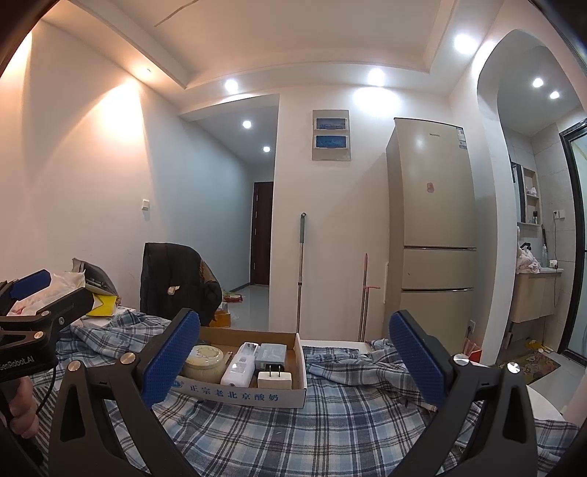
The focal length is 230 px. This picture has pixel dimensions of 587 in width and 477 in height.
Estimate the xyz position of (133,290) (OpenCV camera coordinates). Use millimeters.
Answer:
(-1495, 427, 1707)

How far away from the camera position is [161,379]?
0.066 m

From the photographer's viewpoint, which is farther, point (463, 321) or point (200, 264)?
point (200, 264)

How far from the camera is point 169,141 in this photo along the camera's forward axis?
2.052 meters

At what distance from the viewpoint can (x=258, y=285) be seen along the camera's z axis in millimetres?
4506

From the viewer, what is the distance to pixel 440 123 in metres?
1.079

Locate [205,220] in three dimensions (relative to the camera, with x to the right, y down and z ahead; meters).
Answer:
(-1.215, -0.340, 2.989)

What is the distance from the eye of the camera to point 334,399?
275mm

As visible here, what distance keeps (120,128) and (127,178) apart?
478 mm

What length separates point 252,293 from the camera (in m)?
3.862

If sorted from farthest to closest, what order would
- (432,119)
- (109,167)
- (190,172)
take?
(190,172)
(432,119)
(109,167)

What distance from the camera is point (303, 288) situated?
5.762ft

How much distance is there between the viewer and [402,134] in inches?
45.38

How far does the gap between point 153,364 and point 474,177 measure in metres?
2.052

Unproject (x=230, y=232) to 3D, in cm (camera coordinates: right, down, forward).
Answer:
(-105.6, -21.4, 375.6)

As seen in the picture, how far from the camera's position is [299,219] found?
178.5 centimetres

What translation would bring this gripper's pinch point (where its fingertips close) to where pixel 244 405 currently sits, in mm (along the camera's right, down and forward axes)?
(-67, 187, 122)

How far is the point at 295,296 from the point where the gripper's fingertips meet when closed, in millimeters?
1679

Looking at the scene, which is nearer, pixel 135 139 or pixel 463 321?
pixel 463 321

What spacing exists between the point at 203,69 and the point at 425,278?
2.579 meters

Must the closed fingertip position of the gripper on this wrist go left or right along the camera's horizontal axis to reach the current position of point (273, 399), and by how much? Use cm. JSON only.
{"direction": "left", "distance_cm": 2.6}

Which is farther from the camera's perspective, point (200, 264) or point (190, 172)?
point (190, 172)

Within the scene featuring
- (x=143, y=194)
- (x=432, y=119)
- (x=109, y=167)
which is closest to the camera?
(x=109, y=167)

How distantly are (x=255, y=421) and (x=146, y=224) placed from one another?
7.237 ft

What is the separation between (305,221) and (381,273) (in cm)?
71.7

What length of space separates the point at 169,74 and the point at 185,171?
1.240 meters

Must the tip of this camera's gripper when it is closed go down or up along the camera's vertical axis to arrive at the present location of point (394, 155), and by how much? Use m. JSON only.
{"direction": "up", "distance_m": 0.638}
